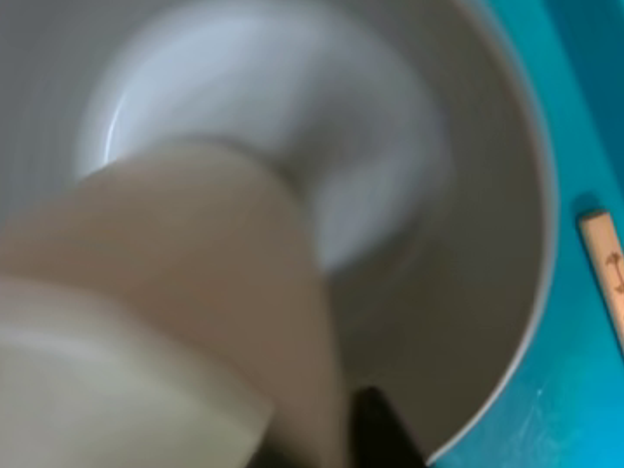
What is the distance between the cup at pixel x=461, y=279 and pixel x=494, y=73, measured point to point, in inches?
Roughly 2 in.
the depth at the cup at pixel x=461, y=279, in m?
Approximately 0.13 m.
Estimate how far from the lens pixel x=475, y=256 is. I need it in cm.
It's roughly 13 cm from the lens.
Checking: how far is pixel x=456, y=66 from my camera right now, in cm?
About 13 cm.
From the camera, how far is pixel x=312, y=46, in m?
0.13 m from the camera.
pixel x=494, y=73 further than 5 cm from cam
yes
